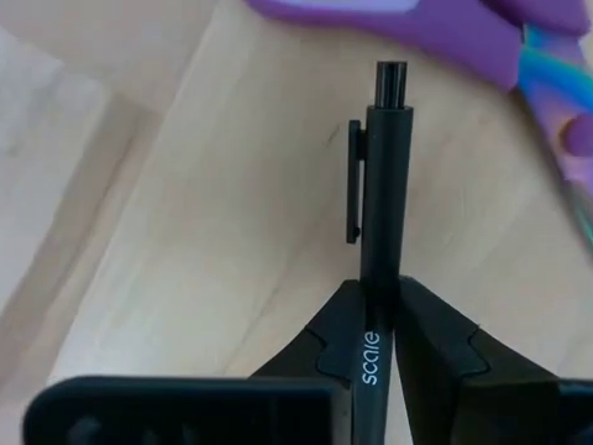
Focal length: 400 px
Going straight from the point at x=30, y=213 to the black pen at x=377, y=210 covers 9.2 centimetres.
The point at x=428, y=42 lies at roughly 9.0 centimetres from the camera.
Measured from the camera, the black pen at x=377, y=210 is 8.6 centimetres away.
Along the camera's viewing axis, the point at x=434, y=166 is 10.5 centimetres out.
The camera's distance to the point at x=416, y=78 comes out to 9.8 centimetres.
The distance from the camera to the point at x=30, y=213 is 11.1 centimetres.
